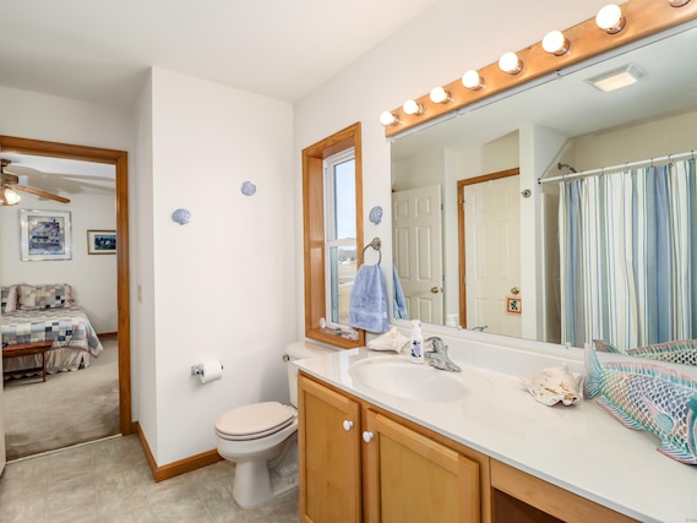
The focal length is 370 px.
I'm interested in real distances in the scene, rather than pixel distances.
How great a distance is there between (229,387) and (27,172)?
13.9ft

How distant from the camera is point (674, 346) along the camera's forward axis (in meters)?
1.09

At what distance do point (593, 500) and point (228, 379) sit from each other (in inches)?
82.9

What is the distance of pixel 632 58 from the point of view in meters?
1.14

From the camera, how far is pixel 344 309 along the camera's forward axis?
2.54 meters

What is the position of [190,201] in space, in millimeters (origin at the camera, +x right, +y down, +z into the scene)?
(-974, -369, 2225)

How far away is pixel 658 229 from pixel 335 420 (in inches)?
48.1

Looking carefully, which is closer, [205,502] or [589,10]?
[589,10]

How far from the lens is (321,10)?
1683mm

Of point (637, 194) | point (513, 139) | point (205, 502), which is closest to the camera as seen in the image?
point (637, 194)

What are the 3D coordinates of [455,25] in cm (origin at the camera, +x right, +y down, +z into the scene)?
(45, -101, 159)

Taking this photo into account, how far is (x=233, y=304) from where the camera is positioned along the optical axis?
241 centimetres

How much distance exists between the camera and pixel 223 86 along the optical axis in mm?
2359

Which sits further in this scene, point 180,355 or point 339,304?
point 339,304

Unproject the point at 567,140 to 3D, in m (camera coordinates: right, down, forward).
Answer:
(0.75, -0.41, 1.28)

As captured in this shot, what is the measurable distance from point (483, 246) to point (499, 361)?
1.52ft

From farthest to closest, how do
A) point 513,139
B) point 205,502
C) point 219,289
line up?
1. point 219,289
2. point 205,502
3. point 513,139

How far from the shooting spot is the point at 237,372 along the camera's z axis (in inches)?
95.3

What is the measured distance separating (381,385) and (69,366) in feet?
14.6

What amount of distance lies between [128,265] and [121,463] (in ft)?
4.40

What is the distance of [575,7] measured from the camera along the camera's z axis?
123cm

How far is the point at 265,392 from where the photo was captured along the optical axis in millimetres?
2550

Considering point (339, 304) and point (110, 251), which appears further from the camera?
point (110, 251)
